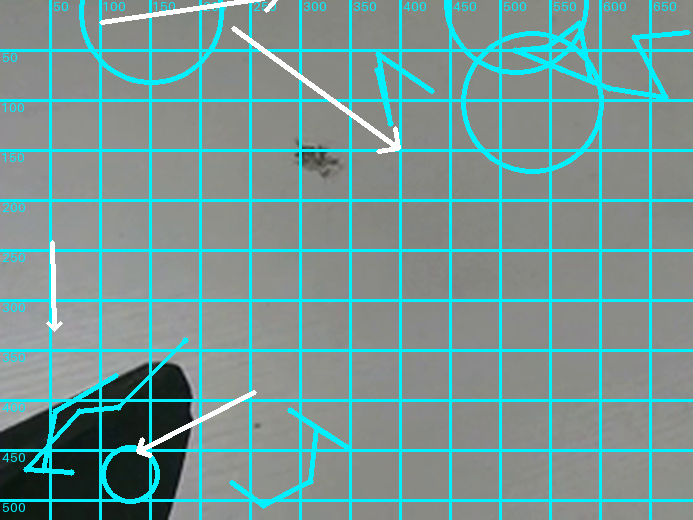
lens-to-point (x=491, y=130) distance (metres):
0.46
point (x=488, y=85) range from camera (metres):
0.46
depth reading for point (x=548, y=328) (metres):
0.42
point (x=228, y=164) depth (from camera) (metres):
0.45
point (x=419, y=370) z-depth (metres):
0.42
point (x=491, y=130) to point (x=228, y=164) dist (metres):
0.12
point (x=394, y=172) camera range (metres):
0.45
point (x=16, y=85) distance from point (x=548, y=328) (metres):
0.26
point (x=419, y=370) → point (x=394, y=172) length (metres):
0.09
